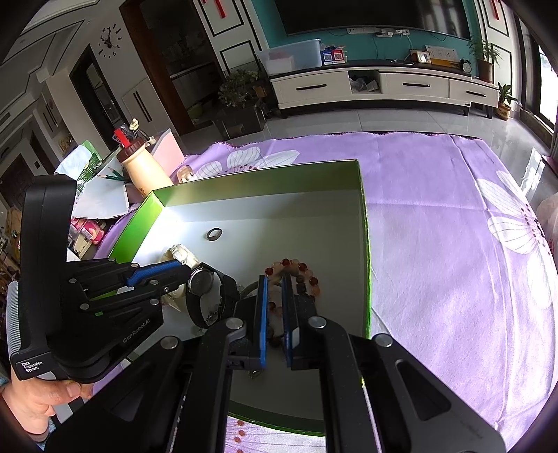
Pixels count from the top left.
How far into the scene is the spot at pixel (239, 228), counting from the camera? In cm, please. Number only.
27.1
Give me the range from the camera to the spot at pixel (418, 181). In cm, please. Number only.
23.8
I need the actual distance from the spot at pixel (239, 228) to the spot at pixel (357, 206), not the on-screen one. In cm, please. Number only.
14.6
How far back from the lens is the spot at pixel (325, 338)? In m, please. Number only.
0.066
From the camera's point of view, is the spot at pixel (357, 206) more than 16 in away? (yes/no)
No.
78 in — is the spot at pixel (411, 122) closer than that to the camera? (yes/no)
Yes.
